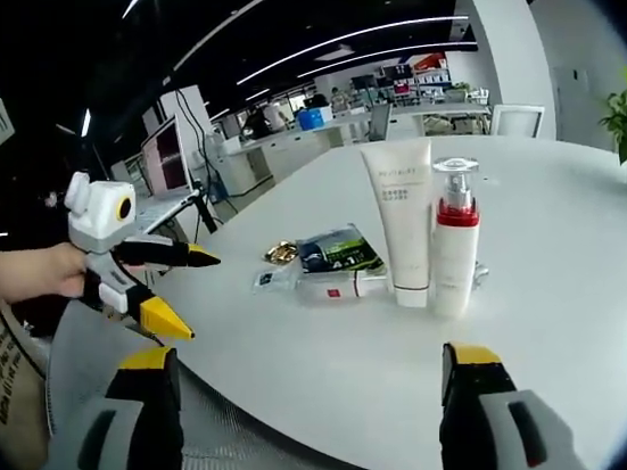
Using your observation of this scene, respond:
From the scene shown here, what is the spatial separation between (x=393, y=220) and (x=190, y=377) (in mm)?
311

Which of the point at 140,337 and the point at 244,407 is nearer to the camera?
the point at 244,407

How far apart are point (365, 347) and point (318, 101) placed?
5.813 m

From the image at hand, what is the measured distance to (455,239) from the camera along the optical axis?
17.4cm

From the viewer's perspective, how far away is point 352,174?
74.1 cm

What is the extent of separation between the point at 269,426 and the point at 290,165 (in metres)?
3.117

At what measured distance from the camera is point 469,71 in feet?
12.271

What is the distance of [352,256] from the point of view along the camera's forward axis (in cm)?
37.4

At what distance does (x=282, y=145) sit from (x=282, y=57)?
289.8cm

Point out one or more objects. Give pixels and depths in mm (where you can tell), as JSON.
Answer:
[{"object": "clear tube", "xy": [329, 286]}, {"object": "white table", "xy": [584, 312]}, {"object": "red collar", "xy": [458, 216], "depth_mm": 166}, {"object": "white tube", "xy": [398, 221], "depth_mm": 207}]

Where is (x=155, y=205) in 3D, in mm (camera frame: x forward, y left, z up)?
(692, 543, 107)

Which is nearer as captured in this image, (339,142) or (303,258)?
(303,258)

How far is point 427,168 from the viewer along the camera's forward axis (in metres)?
0.176

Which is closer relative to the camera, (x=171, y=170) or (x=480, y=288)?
(x=480, y=288)

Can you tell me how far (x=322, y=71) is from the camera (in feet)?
16.291

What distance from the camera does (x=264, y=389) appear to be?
0.215 m

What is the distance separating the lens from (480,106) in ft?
6.449

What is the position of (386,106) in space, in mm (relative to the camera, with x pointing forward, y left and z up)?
(1822, -641, 1134)
